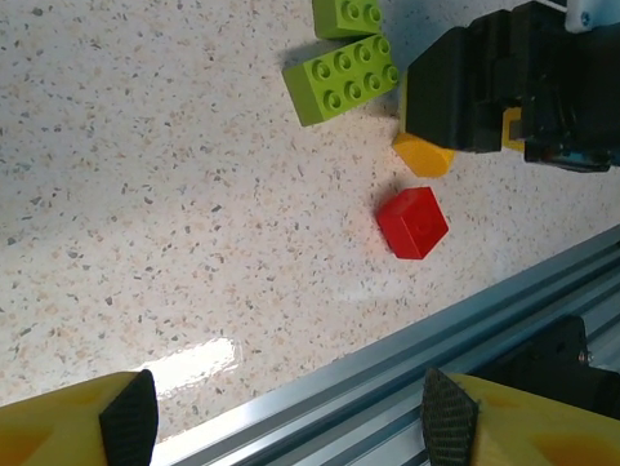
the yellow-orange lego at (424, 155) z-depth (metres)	0.306
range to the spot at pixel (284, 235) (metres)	0.264
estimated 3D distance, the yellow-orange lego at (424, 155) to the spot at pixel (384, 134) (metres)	0.027
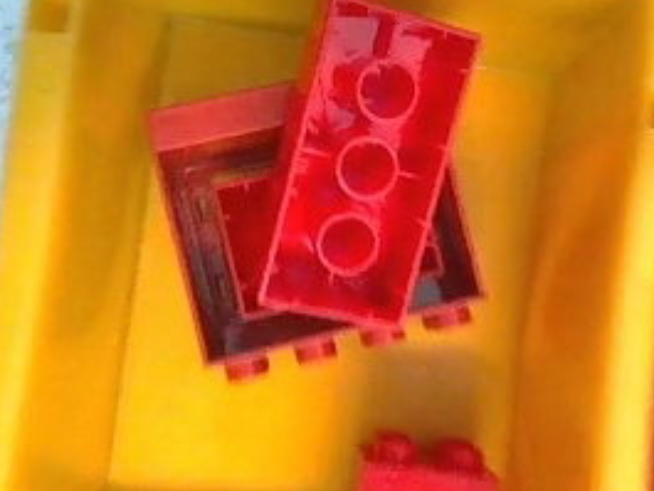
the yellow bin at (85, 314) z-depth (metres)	0.199
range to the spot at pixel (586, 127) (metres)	0.212
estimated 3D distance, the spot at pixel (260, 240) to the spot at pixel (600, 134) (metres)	0.076
